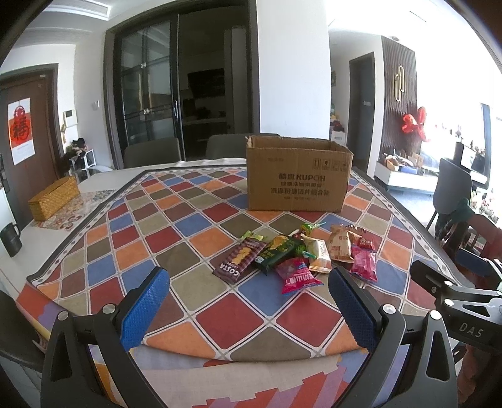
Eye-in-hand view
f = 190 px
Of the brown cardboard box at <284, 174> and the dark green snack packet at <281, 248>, the brown cardboard box is taller.
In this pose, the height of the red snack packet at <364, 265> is 16 mm.
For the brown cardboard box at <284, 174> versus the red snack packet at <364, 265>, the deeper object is the brown cardboard box.
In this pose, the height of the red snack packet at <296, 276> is 30 mm.
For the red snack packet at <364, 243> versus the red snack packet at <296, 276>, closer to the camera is the red snack packet at <296, 276>.
